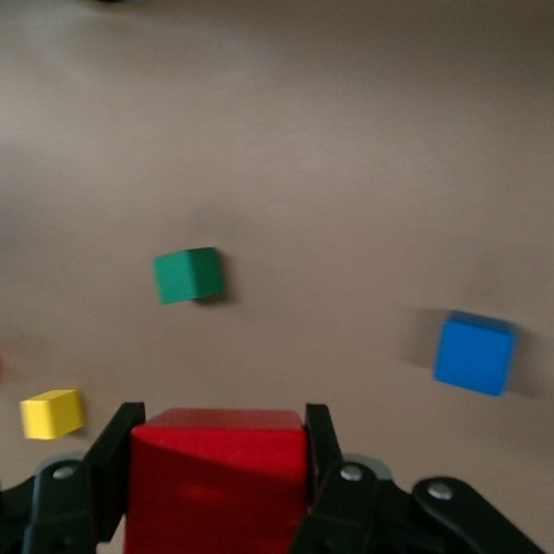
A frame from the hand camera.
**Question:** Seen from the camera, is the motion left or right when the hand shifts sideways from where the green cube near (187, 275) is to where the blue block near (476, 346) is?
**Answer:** right

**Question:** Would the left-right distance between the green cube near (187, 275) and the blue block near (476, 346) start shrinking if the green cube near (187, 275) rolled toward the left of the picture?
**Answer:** no

